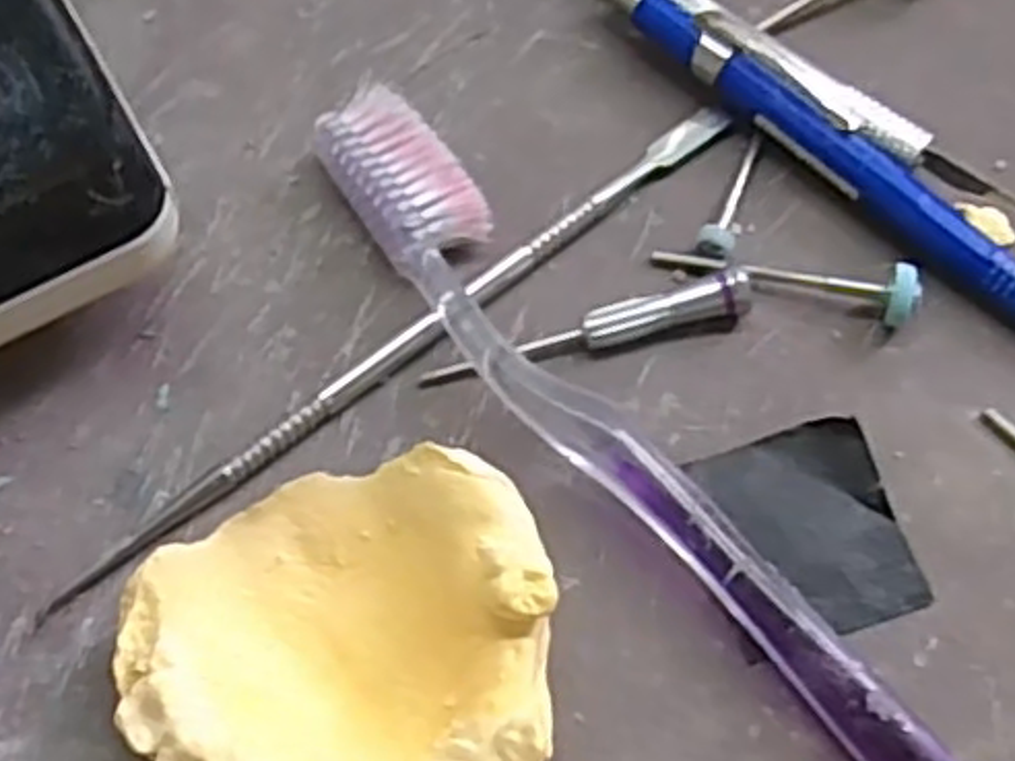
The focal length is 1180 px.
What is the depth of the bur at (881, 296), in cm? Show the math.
Opposite edges: (652, 265), (920, 277)
Physical span ≈ 4.8 cm
Apparent span = √((920 - 652)² + (277 - 265)²) = 268 px
Distance from the camera = focal length · physical span / apparent span = 1180 · 4.8 / 268 = 21.1 cm
